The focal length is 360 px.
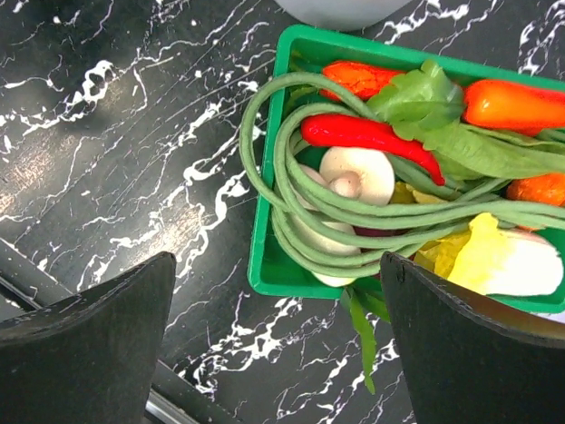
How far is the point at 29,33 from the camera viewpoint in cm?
33.1

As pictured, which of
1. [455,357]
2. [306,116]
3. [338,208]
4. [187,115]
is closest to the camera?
[455,357]

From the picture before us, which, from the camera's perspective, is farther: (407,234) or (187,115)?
(187,115)

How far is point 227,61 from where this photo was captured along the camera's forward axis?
364 millimetres

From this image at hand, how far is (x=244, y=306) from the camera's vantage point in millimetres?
404

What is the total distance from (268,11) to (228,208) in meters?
0.21

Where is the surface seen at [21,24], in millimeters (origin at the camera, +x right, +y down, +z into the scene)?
(-243, -174, 329)

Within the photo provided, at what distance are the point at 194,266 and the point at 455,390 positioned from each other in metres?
0.33

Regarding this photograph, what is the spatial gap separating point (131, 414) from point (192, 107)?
12.34 inches

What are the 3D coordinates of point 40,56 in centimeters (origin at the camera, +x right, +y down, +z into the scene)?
(-23.0, -14.7, 33.5)

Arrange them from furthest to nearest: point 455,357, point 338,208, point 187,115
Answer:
point 187,115 → point 338,208 → point 455,357

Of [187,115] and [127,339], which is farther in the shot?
[187,115]

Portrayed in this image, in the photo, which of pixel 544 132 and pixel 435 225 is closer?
pixel 435 225

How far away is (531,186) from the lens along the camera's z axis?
372 millimetres

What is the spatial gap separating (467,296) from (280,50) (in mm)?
277

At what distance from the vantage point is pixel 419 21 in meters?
0.39

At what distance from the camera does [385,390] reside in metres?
0.45

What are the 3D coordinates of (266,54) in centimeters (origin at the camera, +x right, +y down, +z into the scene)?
(-1.7, -16.3, 36.9)

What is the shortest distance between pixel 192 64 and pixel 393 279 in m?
0.32

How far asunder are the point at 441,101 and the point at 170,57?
270 mm

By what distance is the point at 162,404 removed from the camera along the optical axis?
408 millimetres

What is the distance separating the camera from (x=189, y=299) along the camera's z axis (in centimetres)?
39.2

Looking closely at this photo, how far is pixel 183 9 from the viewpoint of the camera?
35.0cm
